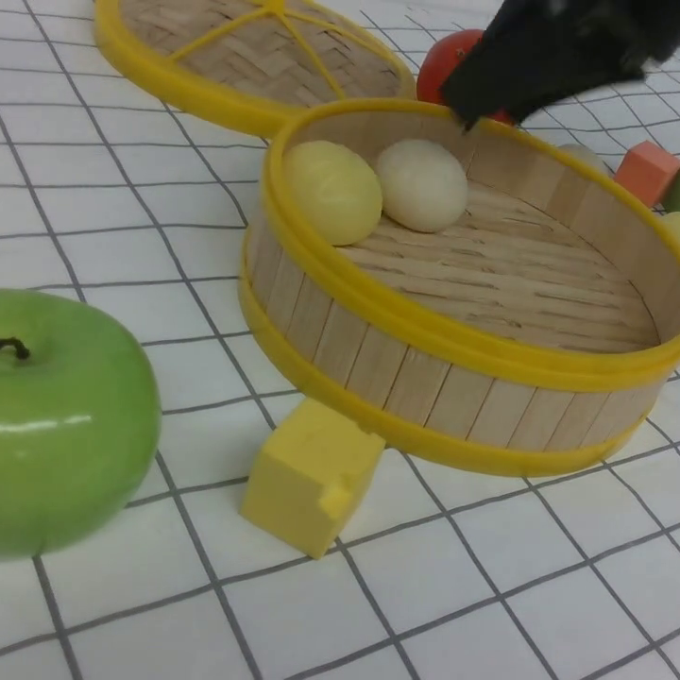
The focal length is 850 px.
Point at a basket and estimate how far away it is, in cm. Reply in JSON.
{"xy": [491, 336], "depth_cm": 31.9}
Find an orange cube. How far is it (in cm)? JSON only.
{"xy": [650, 166], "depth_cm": 61.7}
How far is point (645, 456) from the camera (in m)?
0.40
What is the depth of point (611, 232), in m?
0.48
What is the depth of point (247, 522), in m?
0.30
